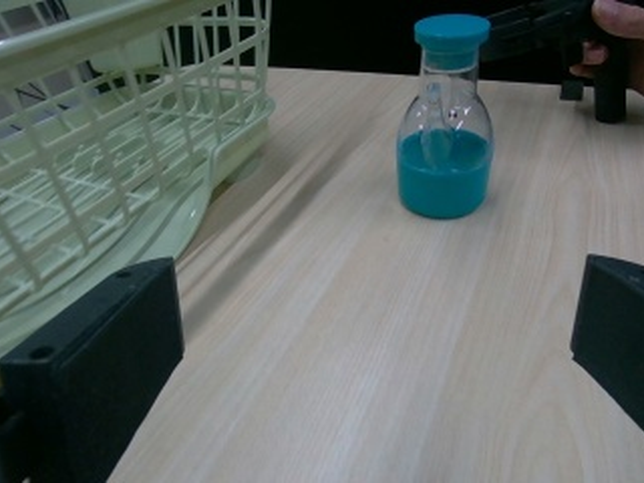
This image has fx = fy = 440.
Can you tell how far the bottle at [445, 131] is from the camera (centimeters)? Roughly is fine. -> Approximately 27 centimeters.
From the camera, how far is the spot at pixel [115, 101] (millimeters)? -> The camera is 442 millimeters from the spot at pixel [115, 101].
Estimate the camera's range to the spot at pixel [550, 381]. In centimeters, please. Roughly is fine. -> 20 centimeters, roughly.
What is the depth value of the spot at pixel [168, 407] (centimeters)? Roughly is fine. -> Approximately 22 centimeters.
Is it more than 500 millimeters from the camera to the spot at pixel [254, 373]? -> No.
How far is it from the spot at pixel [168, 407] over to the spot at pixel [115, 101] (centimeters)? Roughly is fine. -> The distance is about 34 centimeters.
